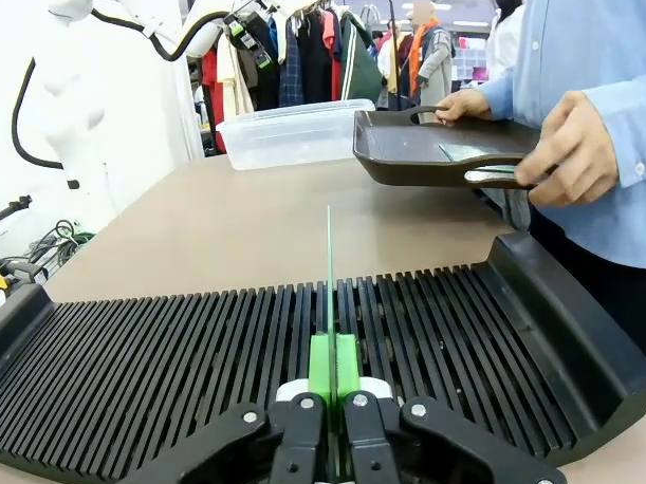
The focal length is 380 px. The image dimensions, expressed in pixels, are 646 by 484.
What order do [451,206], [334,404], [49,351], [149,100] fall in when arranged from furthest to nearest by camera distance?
[149,100] → [451,206] → [49,351] → [334,404]

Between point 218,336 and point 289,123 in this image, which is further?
point 289,123

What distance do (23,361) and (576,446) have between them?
38.3 cm

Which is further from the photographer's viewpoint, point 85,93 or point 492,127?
point 85,93

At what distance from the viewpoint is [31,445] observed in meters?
0.159

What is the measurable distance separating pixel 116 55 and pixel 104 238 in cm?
166.8

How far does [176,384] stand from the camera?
0.689 ft

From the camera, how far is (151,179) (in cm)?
193.5

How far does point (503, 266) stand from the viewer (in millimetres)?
266

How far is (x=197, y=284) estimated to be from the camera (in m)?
0.357

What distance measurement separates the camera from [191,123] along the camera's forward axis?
2182mm

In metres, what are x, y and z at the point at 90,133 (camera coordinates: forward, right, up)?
(0.826, -0.598, 0.281)

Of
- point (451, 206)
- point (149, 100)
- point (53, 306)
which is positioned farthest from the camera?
point (149, 100)

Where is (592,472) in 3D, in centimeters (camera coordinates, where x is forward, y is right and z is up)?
(13.2, 13.7, -11.7)

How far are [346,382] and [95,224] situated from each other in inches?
37.81

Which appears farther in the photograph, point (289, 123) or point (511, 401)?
point (289, 123)

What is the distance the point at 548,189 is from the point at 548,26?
241 mm

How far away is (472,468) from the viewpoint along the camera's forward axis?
3.05 inches

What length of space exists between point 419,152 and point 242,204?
273 mm

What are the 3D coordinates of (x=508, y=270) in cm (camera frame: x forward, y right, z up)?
(25.9, 13.7, -2.0)

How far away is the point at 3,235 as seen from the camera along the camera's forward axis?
3.080 feet

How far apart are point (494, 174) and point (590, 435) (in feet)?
0.865

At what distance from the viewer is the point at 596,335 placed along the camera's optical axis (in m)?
0.167
